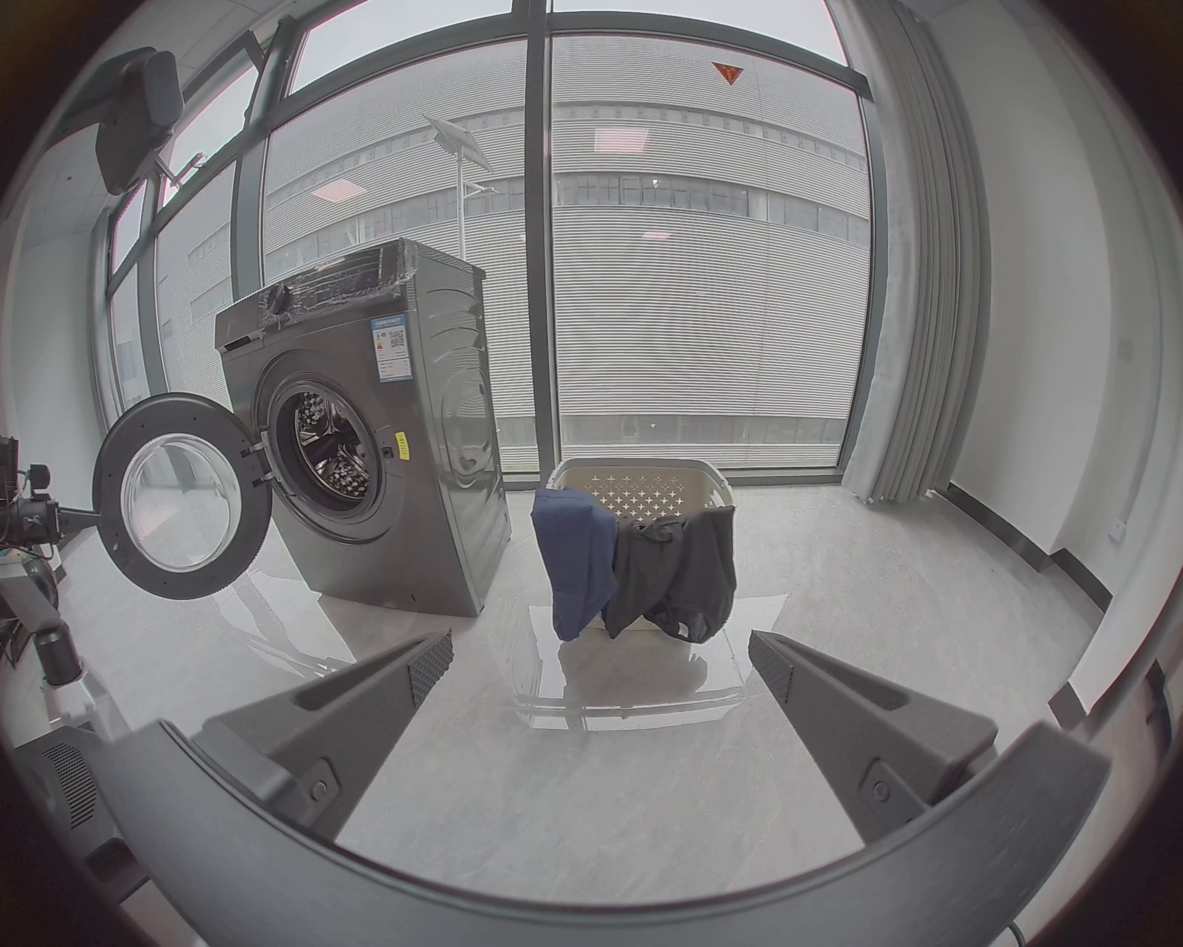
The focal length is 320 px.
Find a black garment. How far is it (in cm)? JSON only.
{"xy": [675, 563], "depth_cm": 55.9}
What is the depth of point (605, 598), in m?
0.586
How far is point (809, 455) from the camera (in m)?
1.425
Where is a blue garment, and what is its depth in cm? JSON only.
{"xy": [573, 528], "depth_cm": 55.6}
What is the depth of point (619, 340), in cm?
120.4
